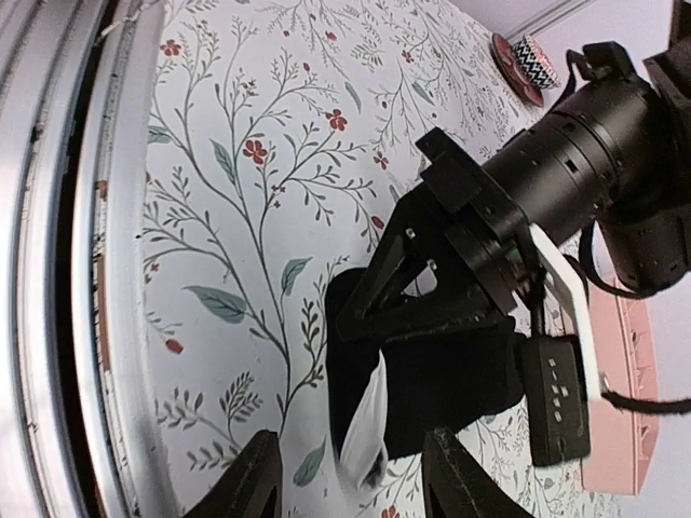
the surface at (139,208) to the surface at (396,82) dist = 26 cm
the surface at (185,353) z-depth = 16 cm
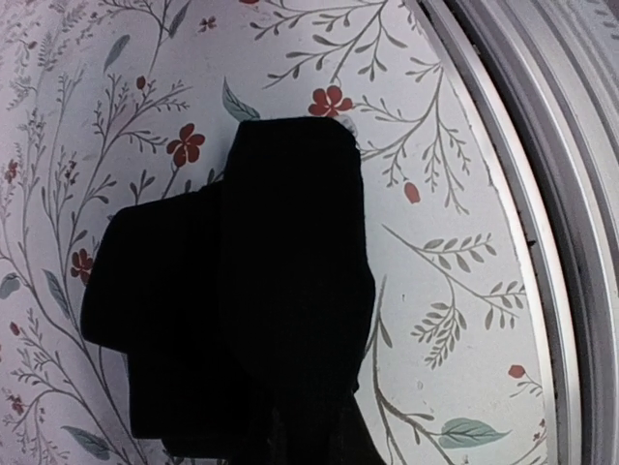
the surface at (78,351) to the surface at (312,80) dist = 16 cm
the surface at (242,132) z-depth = 10 cm
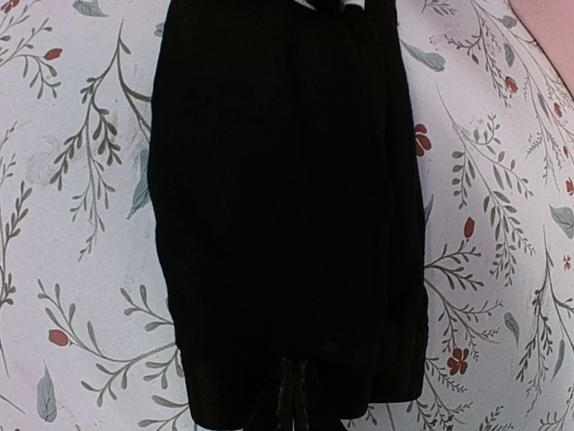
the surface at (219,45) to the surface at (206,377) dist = 13 cm
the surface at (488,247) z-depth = 12 cm
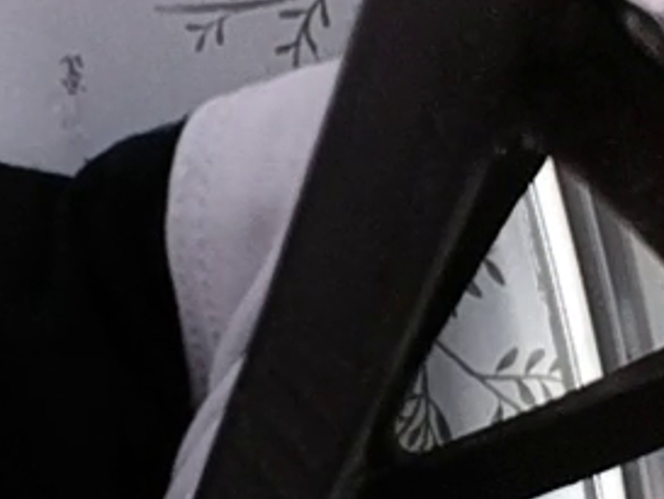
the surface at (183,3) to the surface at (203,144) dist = 4 cm
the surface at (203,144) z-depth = 9 cm
